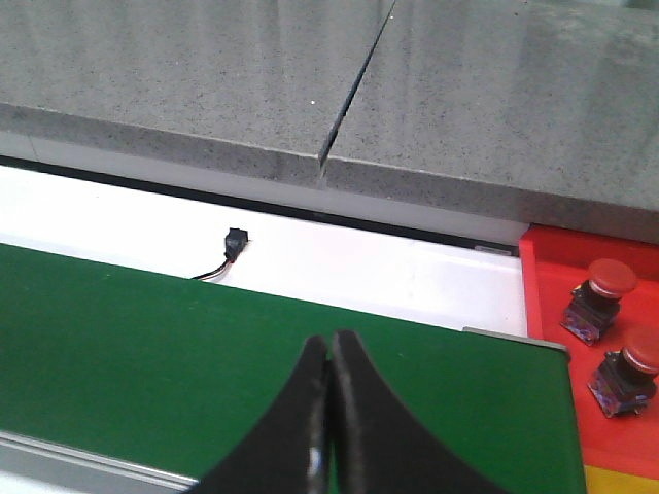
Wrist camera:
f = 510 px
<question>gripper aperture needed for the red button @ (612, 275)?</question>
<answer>0.039 metres</answer>
